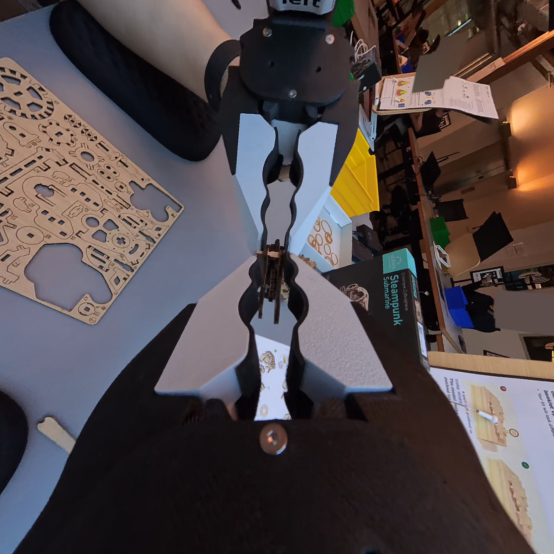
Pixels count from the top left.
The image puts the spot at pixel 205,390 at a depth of 6.4 cm.
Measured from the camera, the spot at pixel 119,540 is 3.8 cm away.
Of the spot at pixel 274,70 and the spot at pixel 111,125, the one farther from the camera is the spot at pixel 111,125.
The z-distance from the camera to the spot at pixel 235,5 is 50.1 cm.
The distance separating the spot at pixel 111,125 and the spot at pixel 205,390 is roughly 31.5 cm.
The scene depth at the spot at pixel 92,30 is 24.0 cm.
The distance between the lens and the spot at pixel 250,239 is 16.2 cm.
